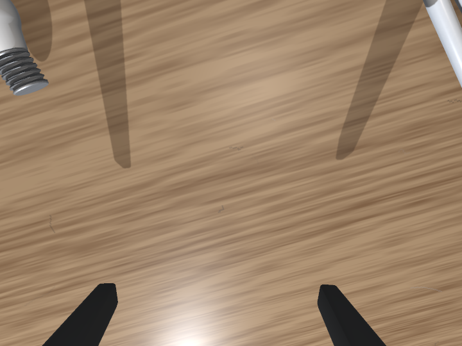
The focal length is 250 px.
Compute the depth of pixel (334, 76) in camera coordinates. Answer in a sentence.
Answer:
Pixel (334, 76) lies at roughly 0.104 meters from the camera.
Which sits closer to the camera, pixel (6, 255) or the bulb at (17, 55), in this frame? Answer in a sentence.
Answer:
Of pixel (6, 255) and the bulb at (17, 55), the shallower in depth is the bulb at (17, 55).
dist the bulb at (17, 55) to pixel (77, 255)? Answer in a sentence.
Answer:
As the crow flies, the bulb at (17, 55) to pixel (77, 255) is 0.091 meters.
